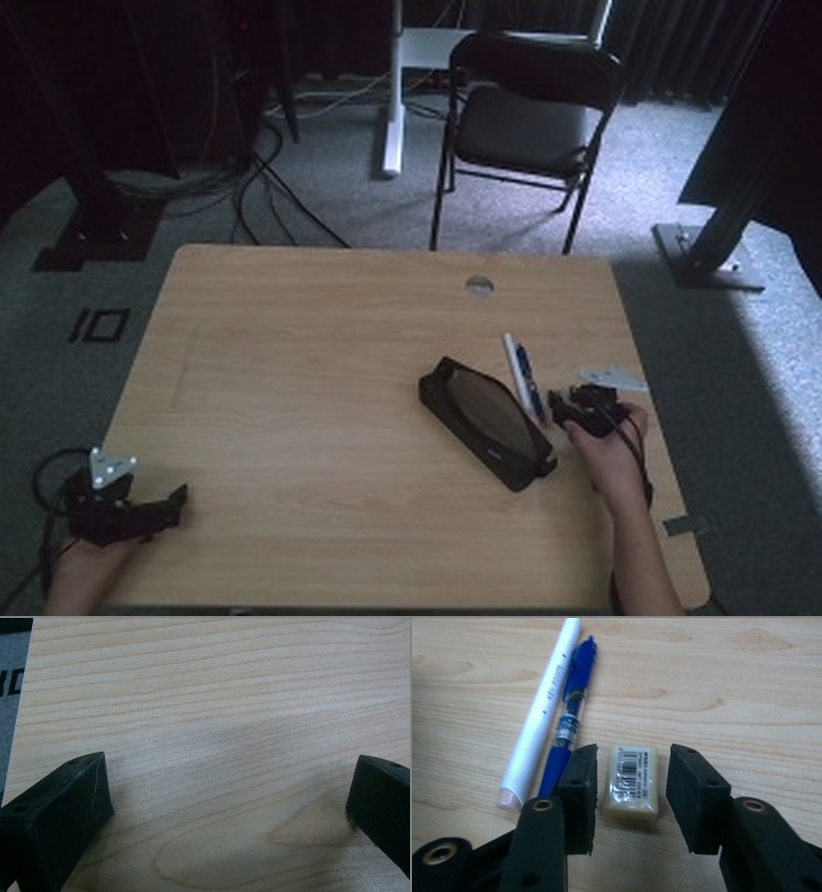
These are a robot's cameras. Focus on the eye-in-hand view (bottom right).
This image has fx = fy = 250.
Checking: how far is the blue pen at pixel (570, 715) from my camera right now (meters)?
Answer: About 0.130 m.
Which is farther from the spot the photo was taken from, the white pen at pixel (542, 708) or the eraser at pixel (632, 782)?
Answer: The white pen.
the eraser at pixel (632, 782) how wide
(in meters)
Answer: About 0.021 m.
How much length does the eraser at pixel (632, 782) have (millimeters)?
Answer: About 34 mm.
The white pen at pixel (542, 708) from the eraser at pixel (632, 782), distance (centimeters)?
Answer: About 6.4 cm.
